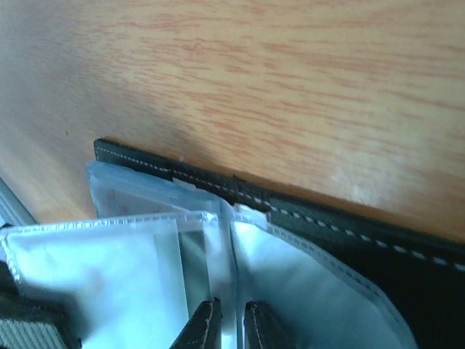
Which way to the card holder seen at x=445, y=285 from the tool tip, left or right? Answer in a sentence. To reach the card holder seen at x=445, y=285, the hand has to go right.
